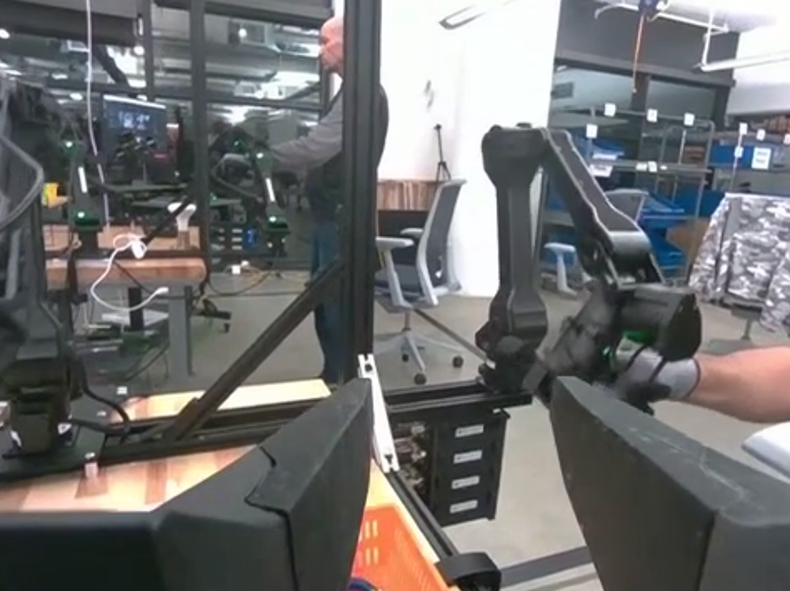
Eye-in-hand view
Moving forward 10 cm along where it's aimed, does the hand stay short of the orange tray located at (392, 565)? Yes
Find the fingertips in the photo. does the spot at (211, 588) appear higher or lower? Lower
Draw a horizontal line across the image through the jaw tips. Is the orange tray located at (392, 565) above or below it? Below
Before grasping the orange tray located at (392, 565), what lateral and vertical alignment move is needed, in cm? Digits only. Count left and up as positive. [3.5, -31.1]
